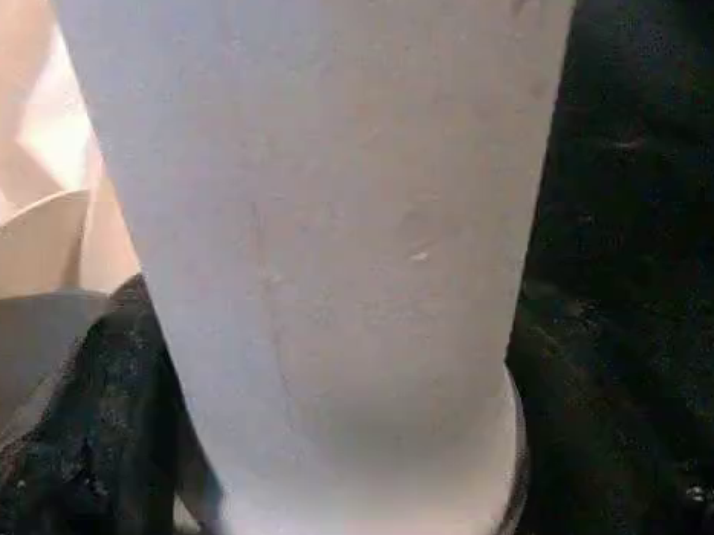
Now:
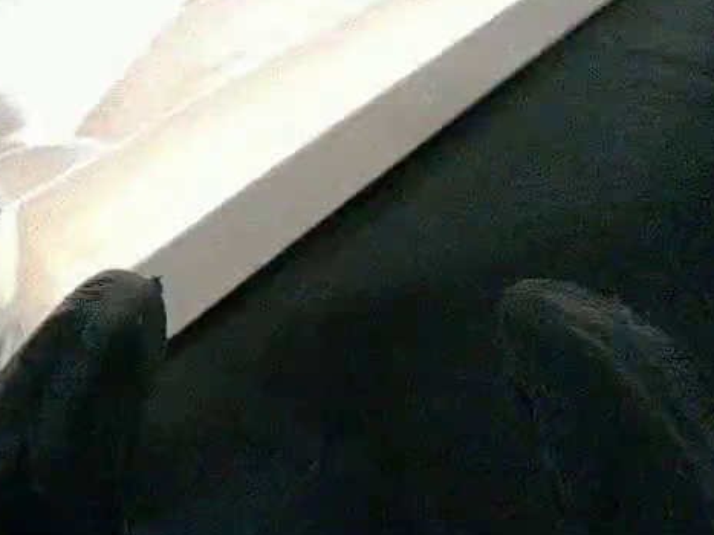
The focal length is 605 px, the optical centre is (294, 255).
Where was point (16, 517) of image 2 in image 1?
on the gripper
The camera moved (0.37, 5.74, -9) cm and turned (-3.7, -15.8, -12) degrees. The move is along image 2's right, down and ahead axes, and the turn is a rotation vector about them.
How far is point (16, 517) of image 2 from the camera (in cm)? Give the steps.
Same point in image 1: it moves with the camera, so can't triangulate
Depth ≈ 6.3 cm
